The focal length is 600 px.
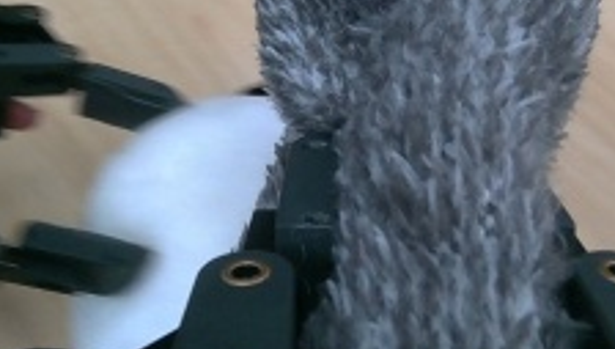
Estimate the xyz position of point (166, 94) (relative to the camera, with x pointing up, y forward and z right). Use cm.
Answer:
(3.1, 23.3, -5.4)

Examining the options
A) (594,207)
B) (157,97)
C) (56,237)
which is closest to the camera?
(56,237)

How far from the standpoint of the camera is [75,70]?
0.225 m

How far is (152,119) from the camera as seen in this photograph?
0.771 ft

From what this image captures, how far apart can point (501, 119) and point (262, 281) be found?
0.036m

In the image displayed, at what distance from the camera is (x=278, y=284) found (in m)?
0.073

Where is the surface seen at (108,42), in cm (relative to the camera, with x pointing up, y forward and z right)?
(8.1, 37.2, -12.1)

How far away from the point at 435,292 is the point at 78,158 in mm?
305

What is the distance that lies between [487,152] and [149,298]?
14.8cm

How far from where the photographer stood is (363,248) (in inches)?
2.95

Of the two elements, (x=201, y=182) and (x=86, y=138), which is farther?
(x=86, y=138)

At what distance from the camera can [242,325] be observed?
65 mm

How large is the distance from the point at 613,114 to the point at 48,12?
34.7cm

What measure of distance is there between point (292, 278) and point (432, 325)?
0.018m

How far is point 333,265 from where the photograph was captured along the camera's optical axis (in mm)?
79

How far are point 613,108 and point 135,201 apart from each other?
0.245 m

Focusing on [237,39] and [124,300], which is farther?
[237,39]

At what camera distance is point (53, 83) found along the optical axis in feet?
0.738

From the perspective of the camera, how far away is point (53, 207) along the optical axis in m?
0.326

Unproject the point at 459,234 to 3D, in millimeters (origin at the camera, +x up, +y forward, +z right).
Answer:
(-7, 70, 18)

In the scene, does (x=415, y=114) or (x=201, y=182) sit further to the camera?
(x=201, y=182)

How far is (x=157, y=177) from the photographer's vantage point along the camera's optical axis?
0.210m

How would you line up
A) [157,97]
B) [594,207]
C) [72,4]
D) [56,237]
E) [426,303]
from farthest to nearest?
1. [72,4]
2. [594,207]
3. [157,97]
4. [56,237]
5. [426,303]
